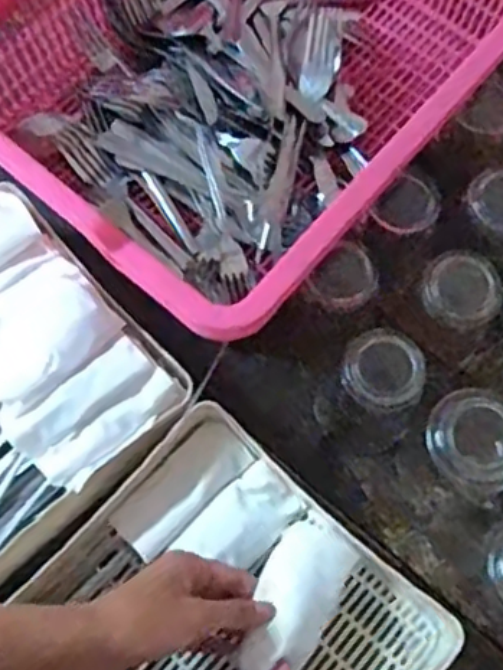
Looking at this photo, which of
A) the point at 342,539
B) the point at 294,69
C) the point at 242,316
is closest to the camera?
the point at 242,316

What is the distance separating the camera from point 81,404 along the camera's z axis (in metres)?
0.510

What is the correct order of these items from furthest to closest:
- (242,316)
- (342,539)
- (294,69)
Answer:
(294,69) > (342,539) > (242,316)

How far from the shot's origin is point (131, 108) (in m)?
0.615

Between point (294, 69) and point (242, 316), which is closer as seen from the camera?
point (242, 316)

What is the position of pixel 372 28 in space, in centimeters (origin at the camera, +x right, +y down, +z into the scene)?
(10.1, -25.7, 66.5)

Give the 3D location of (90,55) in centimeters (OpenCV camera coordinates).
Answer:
(-13.4, -23.2, 66.1)

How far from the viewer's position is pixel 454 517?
554mm

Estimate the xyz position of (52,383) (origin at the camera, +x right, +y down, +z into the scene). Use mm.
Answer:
(-124, 30, 508)

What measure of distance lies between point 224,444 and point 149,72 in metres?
0.292

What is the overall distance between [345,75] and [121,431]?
350mm

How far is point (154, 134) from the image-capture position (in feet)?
2.010

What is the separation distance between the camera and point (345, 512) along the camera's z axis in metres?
0.568

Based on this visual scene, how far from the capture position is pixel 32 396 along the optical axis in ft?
1.656

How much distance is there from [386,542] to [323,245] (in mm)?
210

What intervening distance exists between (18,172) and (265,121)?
188mm

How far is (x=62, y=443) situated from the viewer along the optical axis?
19.97 inches

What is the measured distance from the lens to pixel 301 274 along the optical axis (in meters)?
0.490

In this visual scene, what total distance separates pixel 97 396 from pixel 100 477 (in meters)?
0.050

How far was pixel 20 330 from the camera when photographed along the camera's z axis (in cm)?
51.8

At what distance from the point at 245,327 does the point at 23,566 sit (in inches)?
7.94

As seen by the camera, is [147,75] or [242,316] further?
[147,75]
